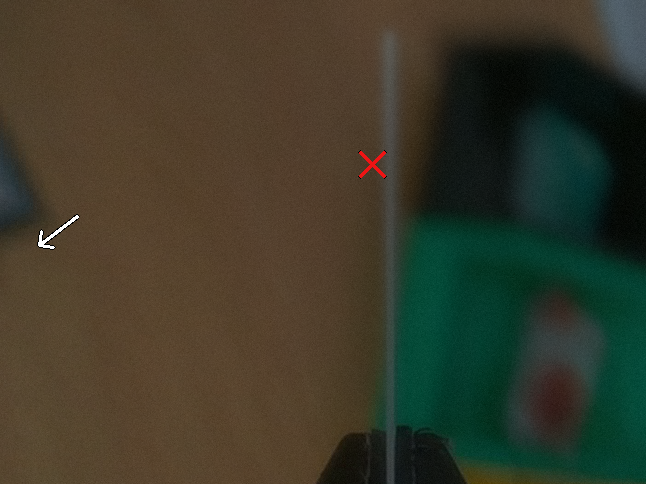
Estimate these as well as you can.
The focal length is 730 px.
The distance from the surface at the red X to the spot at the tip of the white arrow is 19 centimetres.
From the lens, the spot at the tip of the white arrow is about 34 centimetres away.
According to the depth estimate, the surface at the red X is 43 centimetres from the camera.
